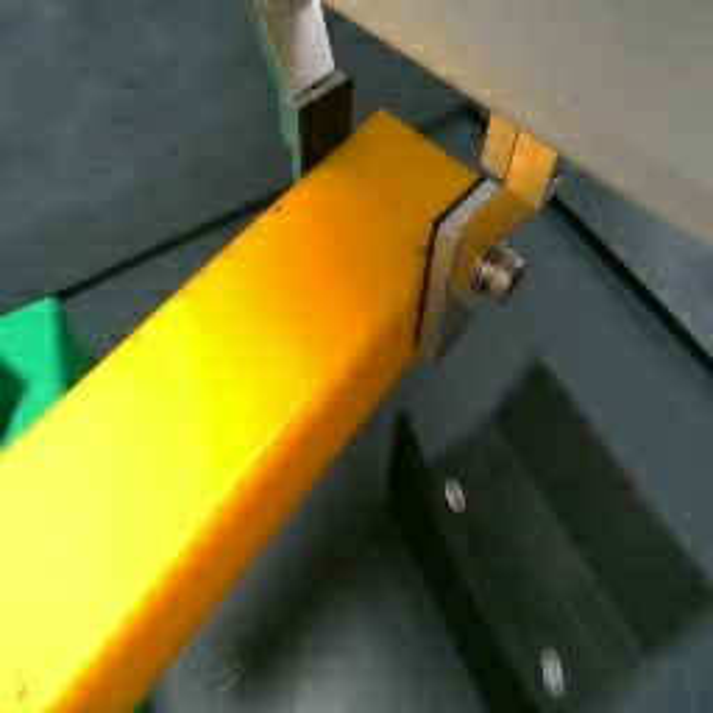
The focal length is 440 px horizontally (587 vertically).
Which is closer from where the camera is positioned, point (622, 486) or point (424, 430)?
point (622, 486)

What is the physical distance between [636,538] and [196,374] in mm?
219

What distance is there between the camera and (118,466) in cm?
9.6

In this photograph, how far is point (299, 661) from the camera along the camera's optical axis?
216 mm

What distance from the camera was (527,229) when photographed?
0.35 m

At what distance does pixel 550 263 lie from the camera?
0.33m

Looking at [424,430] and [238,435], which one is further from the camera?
[424,430]

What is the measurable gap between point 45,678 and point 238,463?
0.04 meters

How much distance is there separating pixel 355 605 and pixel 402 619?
25 mm

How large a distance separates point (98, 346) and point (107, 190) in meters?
0.09

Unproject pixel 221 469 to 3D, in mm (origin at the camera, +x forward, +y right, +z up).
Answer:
(95, -28, -18)

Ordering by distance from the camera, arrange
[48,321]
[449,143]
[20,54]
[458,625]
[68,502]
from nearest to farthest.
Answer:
[68,502]
[458,625]
[48,321]
[20,54]
[449,143]

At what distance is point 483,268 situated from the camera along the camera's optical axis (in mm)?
106

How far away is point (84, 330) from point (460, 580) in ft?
0.91

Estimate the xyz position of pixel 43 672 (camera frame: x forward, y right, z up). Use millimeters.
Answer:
(80, -57, -44)

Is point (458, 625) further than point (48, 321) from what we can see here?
No

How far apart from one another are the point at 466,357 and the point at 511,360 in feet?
0.10

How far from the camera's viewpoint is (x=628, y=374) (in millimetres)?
291

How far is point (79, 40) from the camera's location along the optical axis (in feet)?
0.96

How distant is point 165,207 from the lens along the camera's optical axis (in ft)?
1.08

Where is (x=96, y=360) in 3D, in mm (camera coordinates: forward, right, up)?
(294, -171, -1)

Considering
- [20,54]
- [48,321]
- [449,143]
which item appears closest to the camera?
[48,321]

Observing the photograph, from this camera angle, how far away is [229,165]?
34.0 cm
